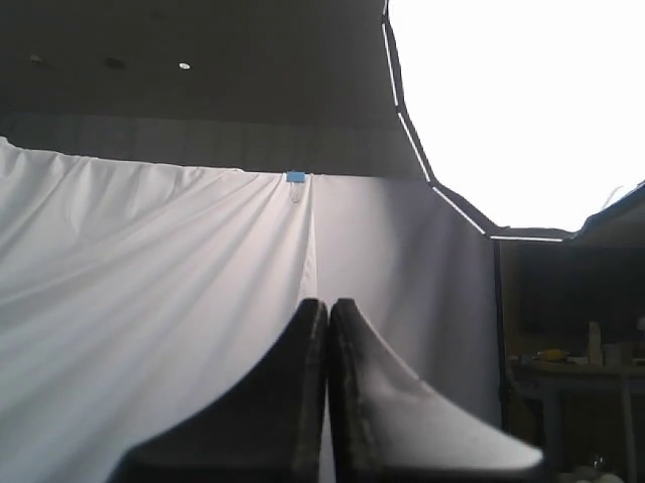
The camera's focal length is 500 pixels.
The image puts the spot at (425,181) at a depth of 1.47 m.
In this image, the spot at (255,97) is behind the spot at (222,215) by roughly 2.79 m.
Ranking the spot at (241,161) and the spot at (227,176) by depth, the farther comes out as the spot at (241,161).
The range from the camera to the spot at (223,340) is 1.30 m.
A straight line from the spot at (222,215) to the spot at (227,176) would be 0.12 m long.
